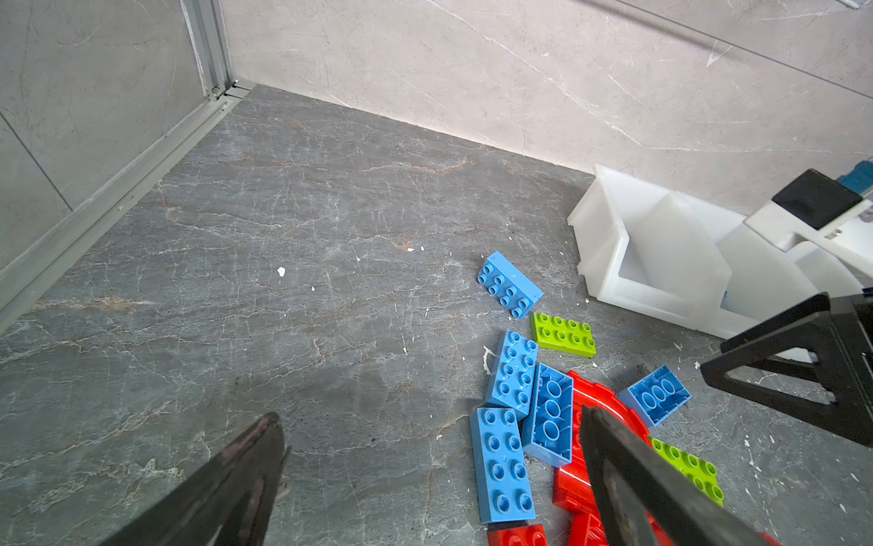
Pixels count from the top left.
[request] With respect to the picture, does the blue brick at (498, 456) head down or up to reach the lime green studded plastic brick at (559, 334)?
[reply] up
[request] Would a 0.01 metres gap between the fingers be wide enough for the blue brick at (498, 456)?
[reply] no
